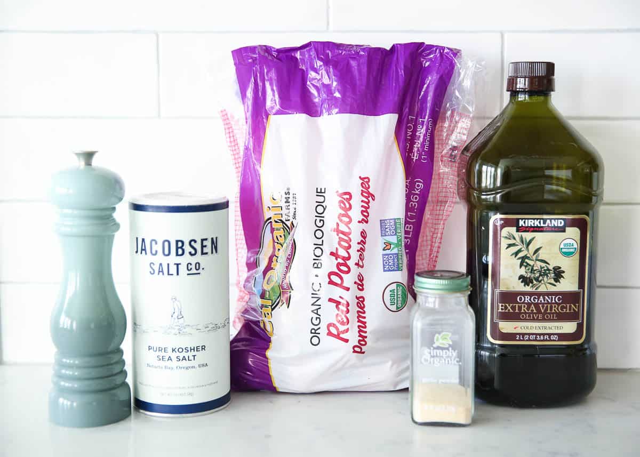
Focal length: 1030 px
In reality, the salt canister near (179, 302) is 7.6 cm wide.
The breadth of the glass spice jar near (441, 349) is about 4.9 cm.
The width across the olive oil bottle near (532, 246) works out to 10.3 cm.
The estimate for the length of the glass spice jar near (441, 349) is 12.0 cm.
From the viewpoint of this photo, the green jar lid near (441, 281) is 78.5 cm away.
